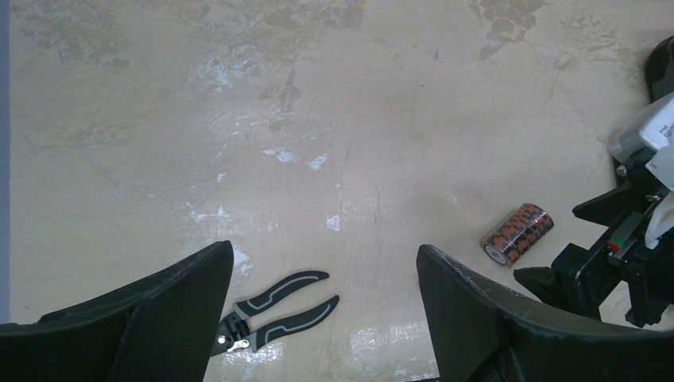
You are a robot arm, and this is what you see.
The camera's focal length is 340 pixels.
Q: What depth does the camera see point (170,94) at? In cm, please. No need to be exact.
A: Roughly 38 centimeters.
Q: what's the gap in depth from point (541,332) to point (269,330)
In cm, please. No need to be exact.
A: Roughly 30 centimeters.
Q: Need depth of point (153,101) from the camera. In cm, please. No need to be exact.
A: Roughly 38 centimeters.
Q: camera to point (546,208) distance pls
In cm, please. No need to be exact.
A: Roughly 40 centimeters.
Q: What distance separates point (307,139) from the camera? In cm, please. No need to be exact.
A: Roughly 39 centimeters.
